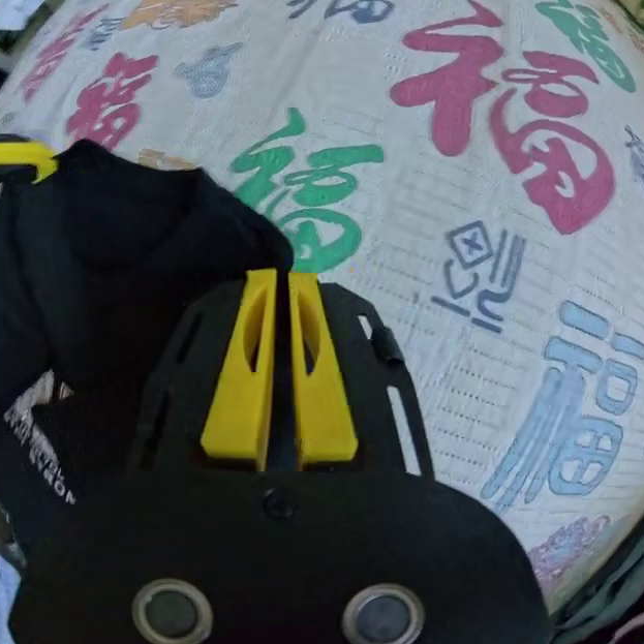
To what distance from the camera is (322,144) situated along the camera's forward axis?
171 mm

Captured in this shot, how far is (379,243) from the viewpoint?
0.571 feet

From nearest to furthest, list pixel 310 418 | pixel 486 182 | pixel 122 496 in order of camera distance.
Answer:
1. pixel 122 496
2. pixel 310 418
3. pixel 486 182

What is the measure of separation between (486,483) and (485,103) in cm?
27.5

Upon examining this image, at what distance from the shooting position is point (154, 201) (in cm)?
17.6

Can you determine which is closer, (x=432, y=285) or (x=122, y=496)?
(x=122, y=496)

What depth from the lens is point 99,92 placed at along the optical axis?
18.2cm

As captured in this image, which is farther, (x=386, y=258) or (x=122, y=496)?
(x=386, y=258)

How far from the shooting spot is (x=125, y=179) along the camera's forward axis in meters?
0.175

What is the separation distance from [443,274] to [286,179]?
0.119m

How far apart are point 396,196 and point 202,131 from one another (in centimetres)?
15.5

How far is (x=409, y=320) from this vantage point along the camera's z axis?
176mm

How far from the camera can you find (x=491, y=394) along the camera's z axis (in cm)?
17.6

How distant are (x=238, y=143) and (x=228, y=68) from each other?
0.082 meters

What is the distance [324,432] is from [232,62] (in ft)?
0.895

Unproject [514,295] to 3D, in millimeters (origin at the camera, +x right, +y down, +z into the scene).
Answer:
(128, -13, 170)

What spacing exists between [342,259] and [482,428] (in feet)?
0.483

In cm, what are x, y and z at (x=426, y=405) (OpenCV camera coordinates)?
(6.7, 5.4, 17.9)

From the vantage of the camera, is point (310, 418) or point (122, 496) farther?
point (310, 418)

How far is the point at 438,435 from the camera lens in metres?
0.180

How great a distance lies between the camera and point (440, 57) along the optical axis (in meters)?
0.158

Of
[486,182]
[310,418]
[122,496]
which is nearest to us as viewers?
[122,496]

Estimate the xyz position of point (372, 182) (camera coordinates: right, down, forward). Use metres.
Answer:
(0.035, -0.088, 0.171)
